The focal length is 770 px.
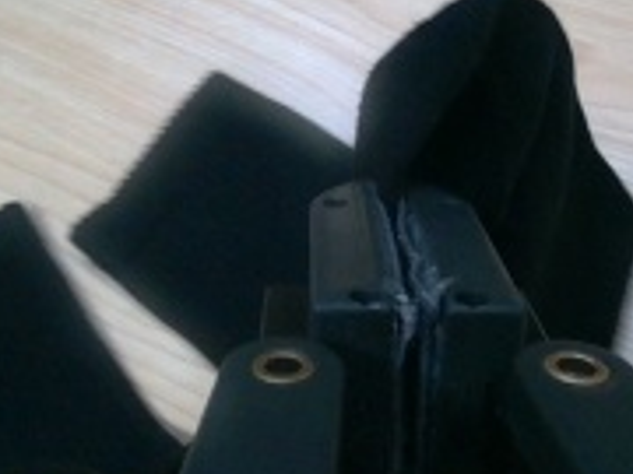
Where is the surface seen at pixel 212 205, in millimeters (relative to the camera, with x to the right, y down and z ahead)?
(-31, -10, 228)

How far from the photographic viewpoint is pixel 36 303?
22.7 centimetres

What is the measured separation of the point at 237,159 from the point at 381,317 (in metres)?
0.161

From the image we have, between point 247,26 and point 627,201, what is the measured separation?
13.4cm

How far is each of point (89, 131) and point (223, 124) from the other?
0.048 meters

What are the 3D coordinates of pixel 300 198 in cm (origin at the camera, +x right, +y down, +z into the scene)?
(-0.5, -1.1, 22.2)

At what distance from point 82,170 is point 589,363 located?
203 millimetres

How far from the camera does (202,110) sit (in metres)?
0.245

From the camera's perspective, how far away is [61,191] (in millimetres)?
245

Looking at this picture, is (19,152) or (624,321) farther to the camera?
(19,152)

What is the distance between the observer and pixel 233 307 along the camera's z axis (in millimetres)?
213

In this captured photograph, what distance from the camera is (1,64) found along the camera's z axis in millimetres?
277

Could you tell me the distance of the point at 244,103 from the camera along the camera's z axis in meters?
0.242

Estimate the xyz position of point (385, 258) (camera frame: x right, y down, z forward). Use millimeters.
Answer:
(8, 2, 89)

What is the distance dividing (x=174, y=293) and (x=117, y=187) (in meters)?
0.044

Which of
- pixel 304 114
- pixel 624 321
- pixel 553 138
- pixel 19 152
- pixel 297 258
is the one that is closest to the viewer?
pixel 553 138

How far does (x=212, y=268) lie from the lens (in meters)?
0.220

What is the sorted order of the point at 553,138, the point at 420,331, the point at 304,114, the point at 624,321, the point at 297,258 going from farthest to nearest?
the point at 304,114
the point at 297,258
the point at 624,321
the point at 553,138
the point at 420,331

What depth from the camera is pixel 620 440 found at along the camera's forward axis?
0.064 metres

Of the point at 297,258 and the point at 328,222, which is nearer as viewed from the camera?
the point at 328,222

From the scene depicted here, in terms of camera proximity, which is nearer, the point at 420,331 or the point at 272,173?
the point at 420,331

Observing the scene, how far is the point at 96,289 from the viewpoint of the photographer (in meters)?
0.227

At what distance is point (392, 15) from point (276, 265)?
0.091 m
